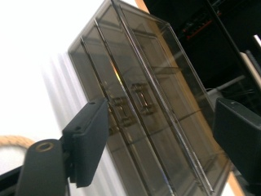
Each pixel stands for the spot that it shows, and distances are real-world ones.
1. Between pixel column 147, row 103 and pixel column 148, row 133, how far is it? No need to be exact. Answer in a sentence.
A straight line from pixel column 148, row 133 to pixel column 147, row 103 would be 3 cm long.
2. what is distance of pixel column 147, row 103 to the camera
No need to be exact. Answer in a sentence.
The z-distance from the camera to pixel column 147, row 103 is 18 cm.
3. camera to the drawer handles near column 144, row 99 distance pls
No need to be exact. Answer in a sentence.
The drawer handles near column 144, row 99 have a depth from the camera of 18 cm.
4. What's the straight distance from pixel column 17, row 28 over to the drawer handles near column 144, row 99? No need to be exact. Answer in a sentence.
Measured point to point, pixel column 17, row 28 and the drawer handles near column 144, row 99 are 18 cm apart.
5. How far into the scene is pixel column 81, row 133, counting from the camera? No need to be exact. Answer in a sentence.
Seen from the camera, pixel column 81, row 133 lies at a depth of 7 cm.
